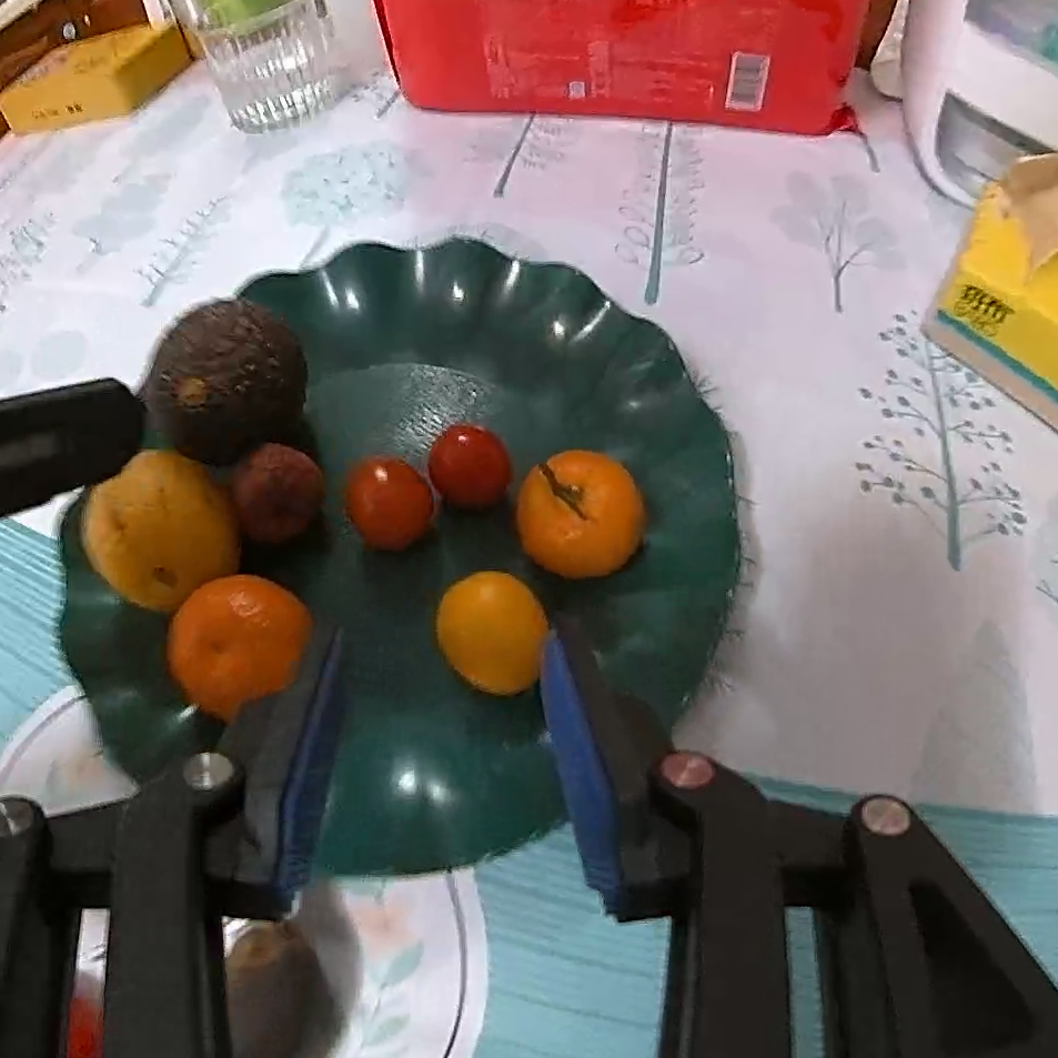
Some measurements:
To reach the brown lychee, which vertical direction in the picture must the yellow box seen at (92, 86) travel?
A: up
B: down
Answer:
B
If the dark avocado-like fruit seen at (225, 380) stays put, which way does the small orange seen at (492, 632) go to reach it, right or left?
A: left
B: right
Answer:
A
With respect to the white plate seen at (409, 979), does the small orange seen at (492, 632) appear down or up in the frame?
A: up
B: down
Answer:
A
Horizontally in the image, is the yellow box seen at (92, 86) on the left or the right of the brown lychee?
A: right
B: left
Answer:
B
In this wrist-camera shot, is the yellow box seen at (92, 86) to the right or the left of the white plate seen at (409, 979)?
A: left
B: right
Answer:
A
Is the brown lychee narrow enough for the fingers, given they open to 5.4 cm?
A: Yes
B: No
Answer:
A
With respect to the camera, is the white plate seen at (409, 979) moved farther or closer when it's brought to the dark green scalloped plate seen at (497, 302)?
A: closer
B: farther
Answer:
B
Judging by the image, which way, down or up, should the brown fruit seen at (275, 979) go to reach the dark green scalloped plate seen at (497, 302)?
A: up
B: down
Answer:
A
